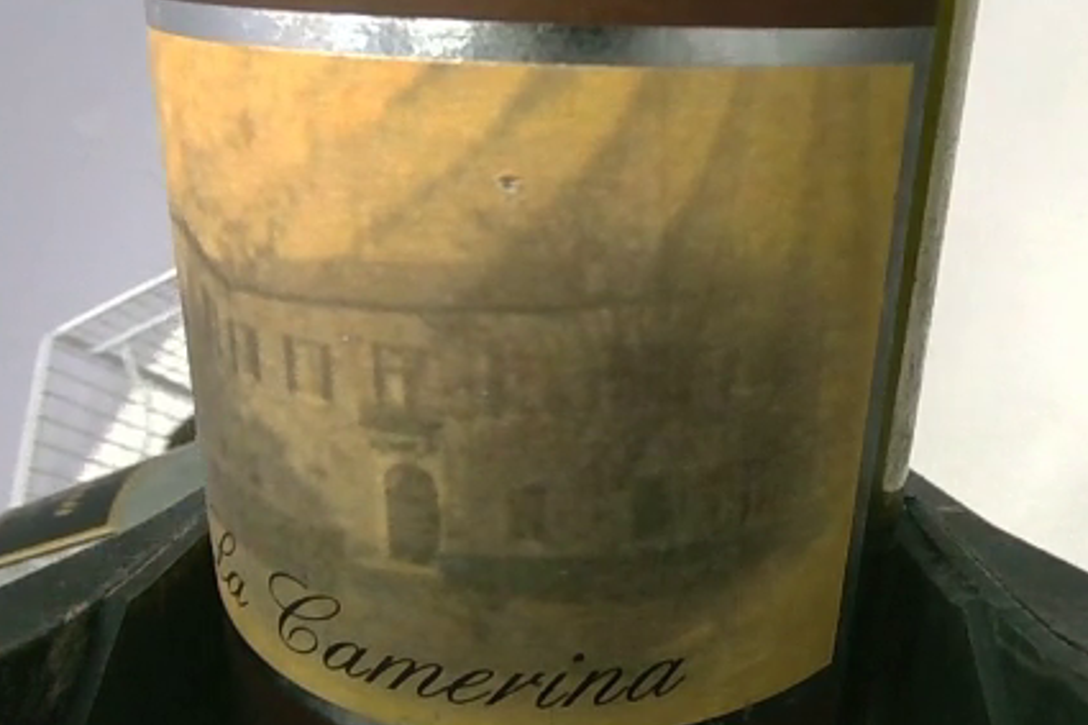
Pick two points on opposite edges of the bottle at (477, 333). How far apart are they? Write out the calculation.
Physical span ≈ 6.5 cm
Endpoints: (188, 333), (922, 333)
Apparent span = 922 − 188 = 734 px
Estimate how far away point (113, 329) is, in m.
0.49
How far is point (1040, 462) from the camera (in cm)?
38.3
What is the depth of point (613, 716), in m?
0.09
